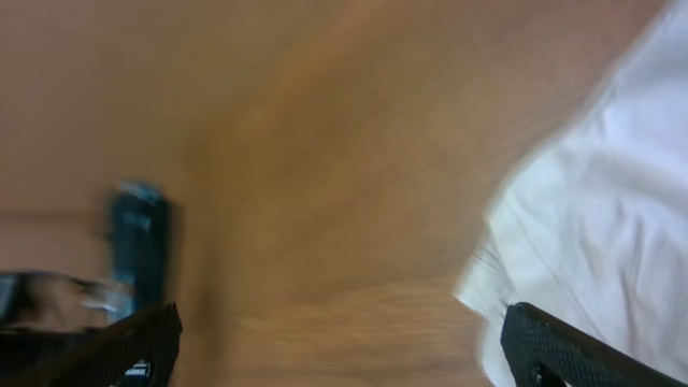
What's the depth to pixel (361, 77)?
41.9cm

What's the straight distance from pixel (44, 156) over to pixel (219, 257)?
44.4cm

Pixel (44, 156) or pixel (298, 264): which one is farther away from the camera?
pixel (44, 156)

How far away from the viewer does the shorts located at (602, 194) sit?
24.7cm

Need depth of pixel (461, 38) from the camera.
33.5cm

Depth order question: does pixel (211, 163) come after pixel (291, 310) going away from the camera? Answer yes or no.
yes

